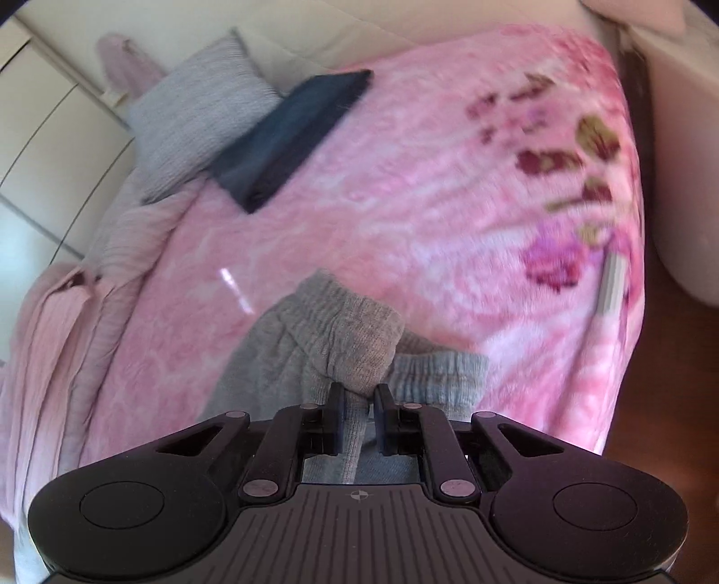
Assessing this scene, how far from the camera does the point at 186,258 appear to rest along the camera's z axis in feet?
1.978

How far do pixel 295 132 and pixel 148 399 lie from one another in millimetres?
518

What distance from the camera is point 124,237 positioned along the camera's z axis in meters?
0.639

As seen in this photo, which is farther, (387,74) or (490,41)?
(387,74)

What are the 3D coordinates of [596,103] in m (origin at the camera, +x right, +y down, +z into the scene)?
(0.257, -0.221, 0.240)

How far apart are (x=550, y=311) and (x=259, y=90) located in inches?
30.38

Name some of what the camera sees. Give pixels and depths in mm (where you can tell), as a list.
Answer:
- folded dark blue garment (288, 134): 526 mm
- grey sweatpants (342, 323)
- grey pillow (193, 116): 627 mm
- pink floral bedspread (405, 201): 329 mm

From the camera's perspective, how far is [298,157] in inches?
20.18

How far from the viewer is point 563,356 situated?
0.189 metres

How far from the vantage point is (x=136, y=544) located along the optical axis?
0.114 ft

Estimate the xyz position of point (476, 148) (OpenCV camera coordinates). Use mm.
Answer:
(124, -168, 307)

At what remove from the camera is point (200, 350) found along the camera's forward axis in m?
0.432

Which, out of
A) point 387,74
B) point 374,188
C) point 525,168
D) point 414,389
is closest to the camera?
point 414,389

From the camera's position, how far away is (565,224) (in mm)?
217

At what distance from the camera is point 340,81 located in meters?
0.530

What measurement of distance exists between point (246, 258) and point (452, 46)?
515 mm

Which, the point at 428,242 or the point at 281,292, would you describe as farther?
the point at 281,292

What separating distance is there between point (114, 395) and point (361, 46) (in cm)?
90.9
